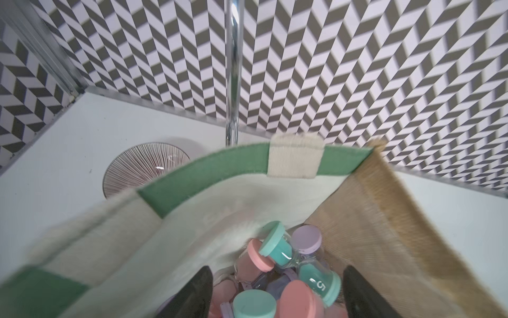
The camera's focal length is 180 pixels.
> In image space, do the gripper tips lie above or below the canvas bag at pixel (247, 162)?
The gripper tips appear below the canvas bag at pixel (247, 162) in the image.
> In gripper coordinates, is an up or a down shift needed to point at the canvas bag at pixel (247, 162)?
To aim directly at the canvas bag at pixel (247, 162), the end effector must shift, in its own frame, up.
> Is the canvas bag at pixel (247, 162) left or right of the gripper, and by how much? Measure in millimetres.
The off-center distance of the canvas bag at pixel (247, 162) from the gripper centerline is 13 millimetres left.
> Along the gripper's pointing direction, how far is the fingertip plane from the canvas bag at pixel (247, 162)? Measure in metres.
The approach depth from the fingertips to the canvas bag at pixel (247, 162) is about 0.056 metres.
